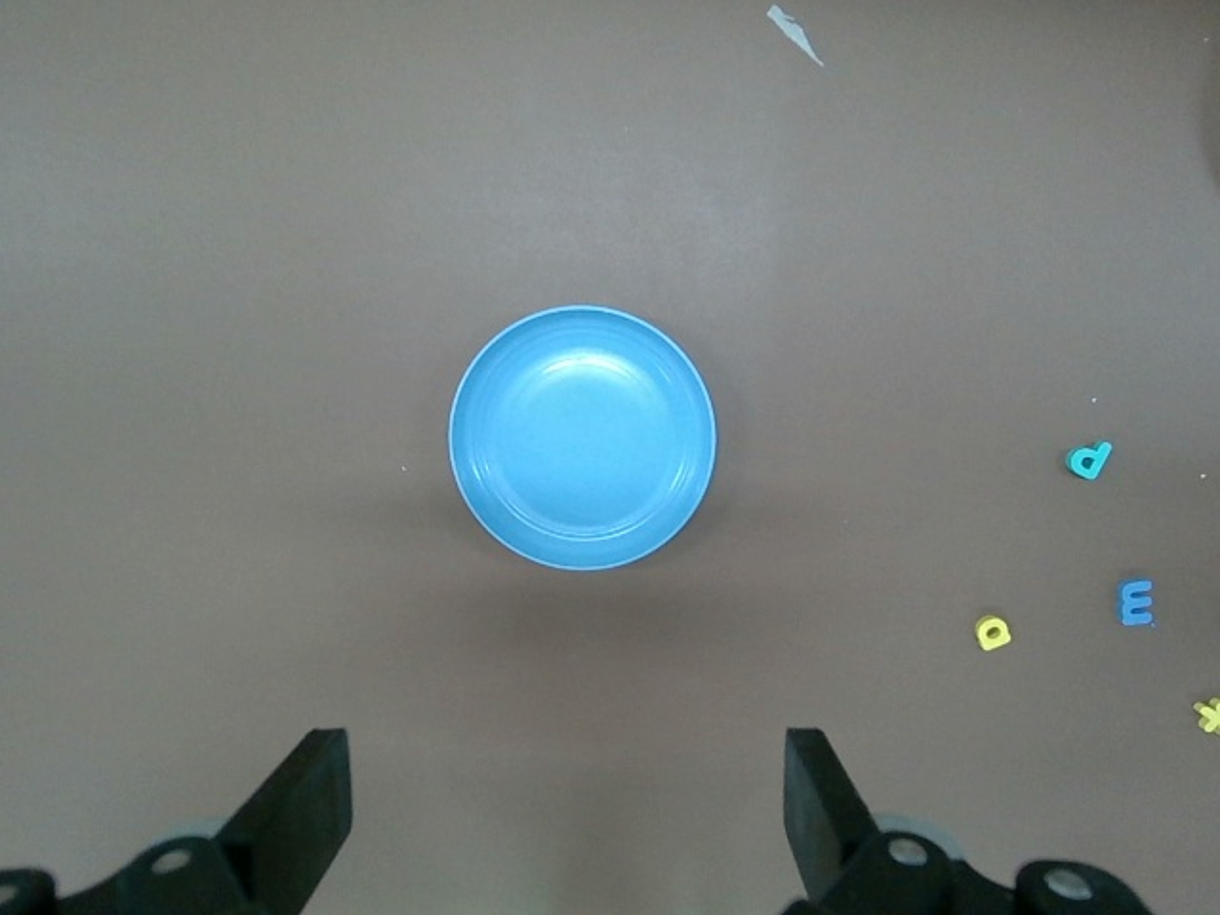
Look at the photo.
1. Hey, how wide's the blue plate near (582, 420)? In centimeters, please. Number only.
19.5
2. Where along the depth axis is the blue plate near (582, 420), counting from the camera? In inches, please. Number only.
22.0
